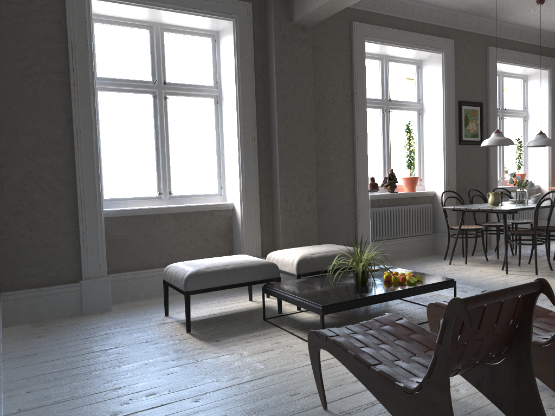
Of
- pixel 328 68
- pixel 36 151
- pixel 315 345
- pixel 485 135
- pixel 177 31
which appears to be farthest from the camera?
pixel 485 135

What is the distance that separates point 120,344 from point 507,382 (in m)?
2.57

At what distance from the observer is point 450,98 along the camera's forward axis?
6.60 meters

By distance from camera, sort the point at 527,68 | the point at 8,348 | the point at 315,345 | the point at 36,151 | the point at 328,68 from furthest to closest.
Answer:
the point at 527,68 > the point at 328,68 > the point at 36,151 > the point at 8,348 > the point at 315,345

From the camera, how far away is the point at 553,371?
7.35ft

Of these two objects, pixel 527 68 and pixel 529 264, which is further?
pixel 527 68

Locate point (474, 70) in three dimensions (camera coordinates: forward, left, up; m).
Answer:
(6.89, -2.53, 1.98)

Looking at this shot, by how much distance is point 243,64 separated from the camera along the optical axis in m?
4.95

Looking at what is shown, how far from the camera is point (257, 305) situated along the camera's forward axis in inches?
172

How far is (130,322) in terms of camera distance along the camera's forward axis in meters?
3.95

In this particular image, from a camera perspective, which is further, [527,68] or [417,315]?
[527,68]

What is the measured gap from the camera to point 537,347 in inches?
90.6

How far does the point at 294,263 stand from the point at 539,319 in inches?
80.8

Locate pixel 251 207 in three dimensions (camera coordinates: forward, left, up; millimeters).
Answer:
(5054, 495, 9)

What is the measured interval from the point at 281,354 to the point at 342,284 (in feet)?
2.92

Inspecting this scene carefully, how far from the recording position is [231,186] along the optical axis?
5186mm

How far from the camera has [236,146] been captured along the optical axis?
5019 millimetres

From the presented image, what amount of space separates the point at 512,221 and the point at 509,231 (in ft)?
4.14

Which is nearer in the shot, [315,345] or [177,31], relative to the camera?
[315,345]

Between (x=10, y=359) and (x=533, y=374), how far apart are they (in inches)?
123

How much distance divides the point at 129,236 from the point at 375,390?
3.32 metres

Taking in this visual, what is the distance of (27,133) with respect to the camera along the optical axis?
13.1 ft

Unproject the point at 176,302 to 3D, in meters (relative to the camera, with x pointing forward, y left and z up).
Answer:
(4.56, 1.16, -0.90)
